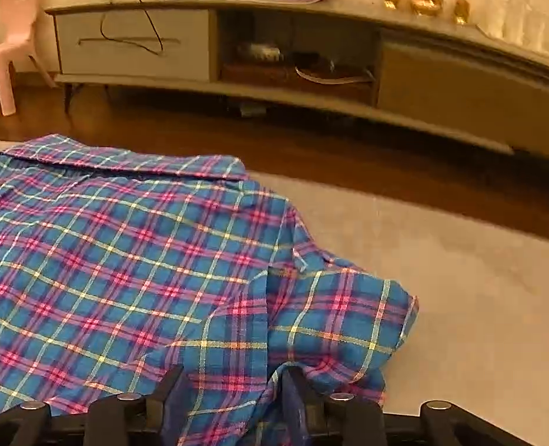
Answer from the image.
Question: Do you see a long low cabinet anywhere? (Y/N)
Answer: Y.

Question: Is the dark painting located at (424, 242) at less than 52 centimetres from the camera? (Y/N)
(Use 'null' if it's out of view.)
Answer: null

